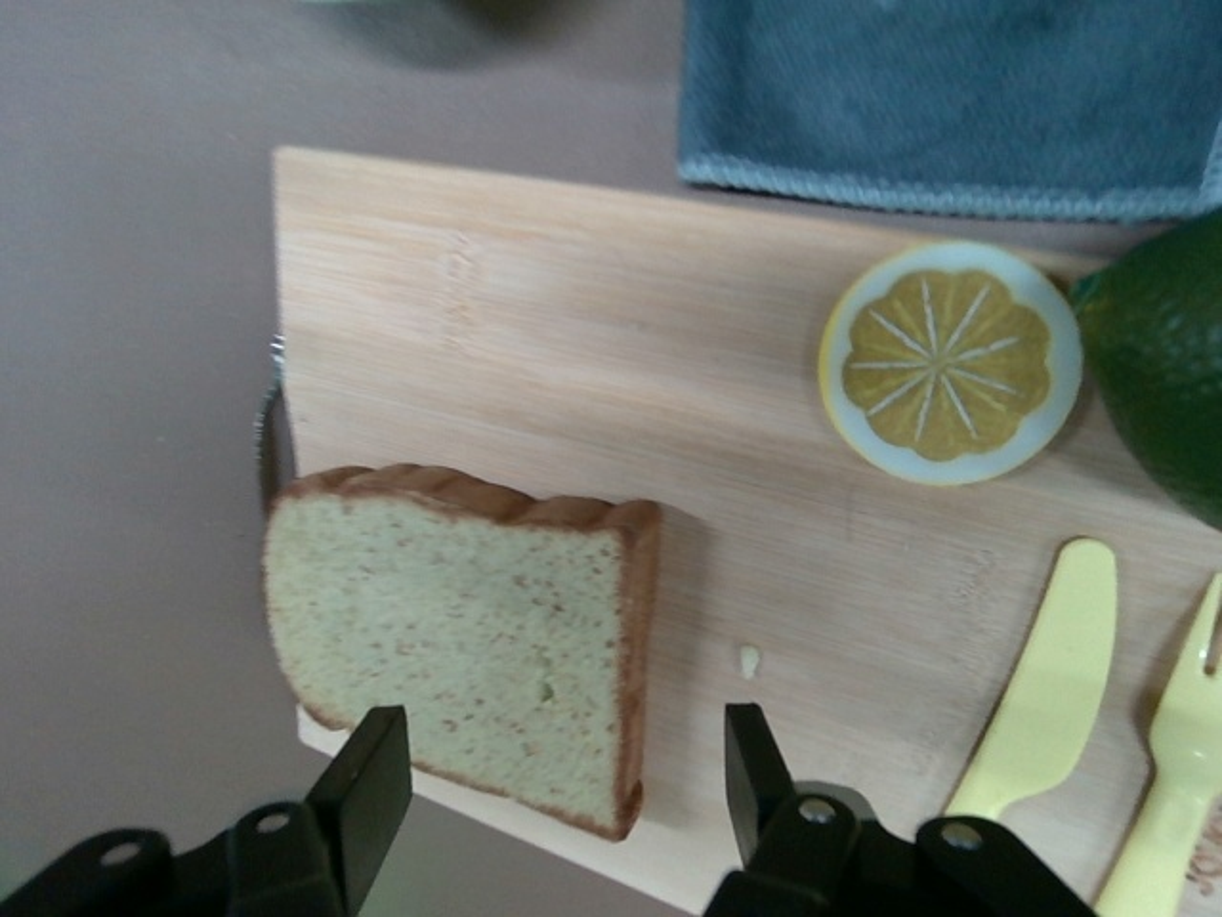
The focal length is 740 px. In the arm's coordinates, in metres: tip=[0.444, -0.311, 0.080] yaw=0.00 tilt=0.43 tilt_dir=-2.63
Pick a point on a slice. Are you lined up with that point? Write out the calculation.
Slice: at (459, 640)
Spot straight below the gripper: (656, 598)
Offset right in the image ≈ -0.064 m
Offset up in the image ≈ -0.023 m
Image right, in the arm's axes = (cos(yaw), sin(yaw)) = (cos(0.00), sin(0.00)) = (1.000, 0.000)
Image up, in the arm's axes = (-sin(yaw), cos(yaw)) = (0.000, 1.000)
Move = offset right * image right + offset up * image up = -0.064 * (1.000, 0.000) + (-0.023) * (0.000, 1.000) = (-0.064, -0.023) m
New position = tip + move = (0.444, -0.311) + (-0.064, -0.023) = (0.380, -0.334) m
Length of the move = sqrt((-0.064)^2 + (-0.023)^2) = 0.068 m
Lined up (within 0.02 m)? 0.068 >= 0.02, so no
